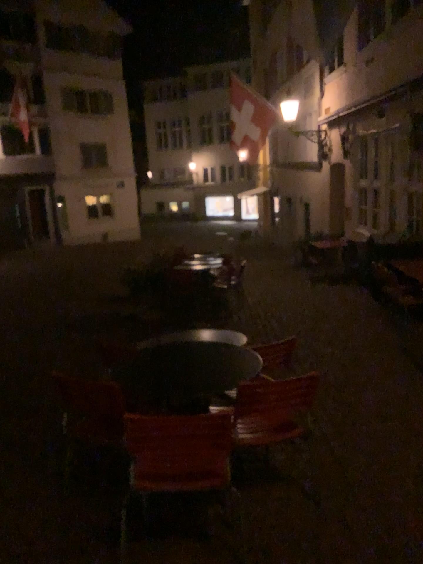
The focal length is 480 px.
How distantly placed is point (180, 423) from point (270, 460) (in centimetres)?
133

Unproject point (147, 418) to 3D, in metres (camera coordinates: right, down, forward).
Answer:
(-0.25, 0.56, 1.88)

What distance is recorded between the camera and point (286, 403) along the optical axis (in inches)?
94.4

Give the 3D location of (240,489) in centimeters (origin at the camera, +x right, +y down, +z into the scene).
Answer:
(17, 120, 267)

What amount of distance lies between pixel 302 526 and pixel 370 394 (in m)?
1.80

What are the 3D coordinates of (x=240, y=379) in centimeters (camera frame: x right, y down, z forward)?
(15, 51, 236)

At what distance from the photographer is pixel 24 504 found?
255cm

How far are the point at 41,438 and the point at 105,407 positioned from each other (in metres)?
1.25

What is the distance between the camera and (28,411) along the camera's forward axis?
3744 mm

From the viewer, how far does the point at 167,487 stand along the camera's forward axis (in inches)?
79.8

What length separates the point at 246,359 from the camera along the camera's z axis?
255 centimetres

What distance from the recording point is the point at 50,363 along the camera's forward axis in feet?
16.2

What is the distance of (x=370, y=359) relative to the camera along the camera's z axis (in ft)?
15.5

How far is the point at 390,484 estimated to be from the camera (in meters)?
2.65

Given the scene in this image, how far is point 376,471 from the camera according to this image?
2.80 metres
